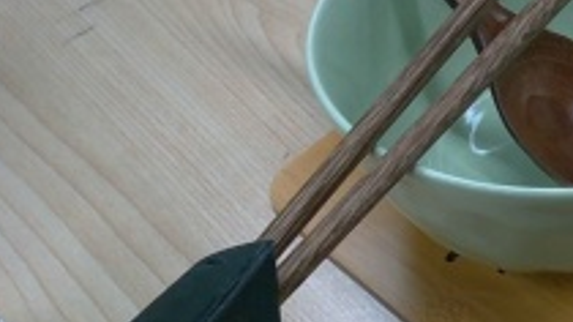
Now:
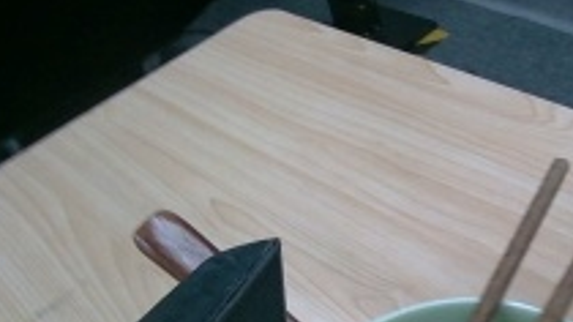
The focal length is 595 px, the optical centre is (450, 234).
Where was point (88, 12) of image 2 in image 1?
out of view
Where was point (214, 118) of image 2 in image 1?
out of view
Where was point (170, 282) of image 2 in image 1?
out of view
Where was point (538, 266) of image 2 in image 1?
out of view
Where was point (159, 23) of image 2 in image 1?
out of view
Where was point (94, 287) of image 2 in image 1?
out of view
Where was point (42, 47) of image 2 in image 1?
out of view
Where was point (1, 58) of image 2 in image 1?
out of view
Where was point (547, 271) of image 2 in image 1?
out of view
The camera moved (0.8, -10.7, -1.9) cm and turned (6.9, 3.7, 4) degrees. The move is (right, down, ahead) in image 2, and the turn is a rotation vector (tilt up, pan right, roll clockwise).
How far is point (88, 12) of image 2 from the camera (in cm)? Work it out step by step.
Same point in image 1: out of view, so can't triangulate
Estimated depth ~ 125.8 cm
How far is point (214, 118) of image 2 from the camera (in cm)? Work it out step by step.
Same point in image 1: out of view, so can't triangulate
Estimated depth ~ 41.2 cm
